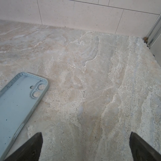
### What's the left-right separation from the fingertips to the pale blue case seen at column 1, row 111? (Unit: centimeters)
Looks like 14.5 centimeters left.

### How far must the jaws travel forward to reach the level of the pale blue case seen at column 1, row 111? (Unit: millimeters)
The pale blue case seen at column 1, row 111: 65 millimeters.

